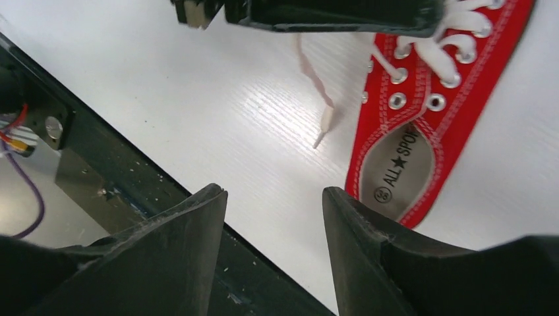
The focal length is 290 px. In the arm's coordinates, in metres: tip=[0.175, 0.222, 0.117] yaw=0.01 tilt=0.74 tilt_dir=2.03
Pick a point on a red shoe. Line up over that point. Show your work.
Red shoe: at (434, 81)
Spot straight below the gripper: (321, 151)
Gap right in the picture ≈ 0.077 m
Gap up in the picture ≈ 0.058 m
Picture right, in the arm's axes = (cos(yaw), sin(yaw)) = (cos(0.01), sin(0.01)) = (1.000, 0.010)
Picture up, in the arm's axes = (-sin(yaw), cos(yaw)) = (-0.010, 1.000)
Move = gap right · picture right + gap up · picture up = 0.077 · (1.000, 0.010) + 0.058 · (-0.010, 1.000) = (0.076, 0.059) m
Goal = tip + move = (0.175, 0.222) + (0.076, 0.059) = (0.251, 0.281) m
Length of the move = √(0.076² + 0.059²) = 0.096 m
Lined up to begin with (within 0.02 m)? 0.096 ≥ 0.02, so no
